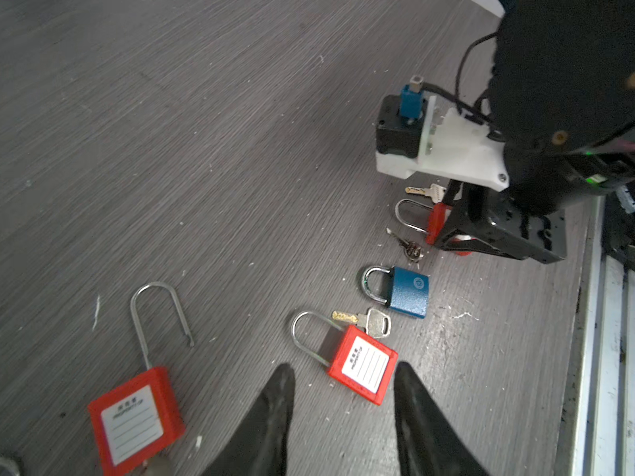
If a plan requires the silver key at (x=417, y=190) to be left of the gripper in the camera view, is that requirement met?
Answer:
no
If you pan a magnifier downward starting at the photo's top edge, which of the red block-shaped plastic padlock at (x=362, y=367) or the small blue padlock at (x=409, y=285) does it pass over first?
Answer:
the small blue padlock
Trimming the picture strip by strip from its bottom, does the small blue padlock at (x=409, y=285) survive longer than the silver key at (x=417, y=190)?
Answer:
no
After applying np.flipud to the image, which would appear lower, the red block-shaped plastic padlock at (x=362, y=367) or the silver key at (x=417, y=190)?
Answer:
the silver key
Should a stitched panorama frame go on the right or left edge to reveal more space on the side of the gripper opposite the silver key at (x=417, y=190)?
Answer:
left
